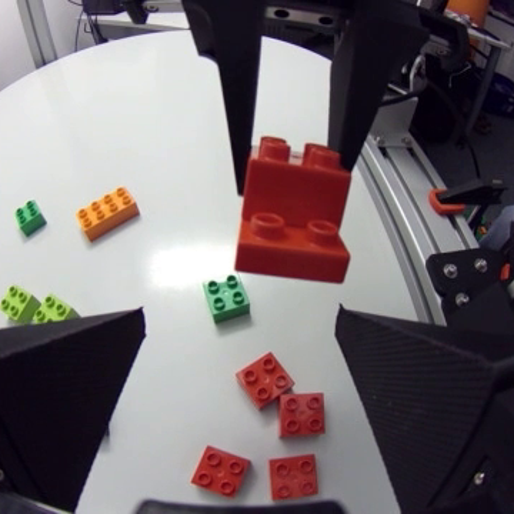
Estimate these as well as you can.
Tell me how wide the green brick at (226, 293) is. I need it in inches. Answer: 1.2
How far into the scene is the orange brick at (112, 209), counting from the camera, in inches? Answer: 12.5
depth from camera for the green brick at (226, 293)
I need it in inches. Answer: 10.2
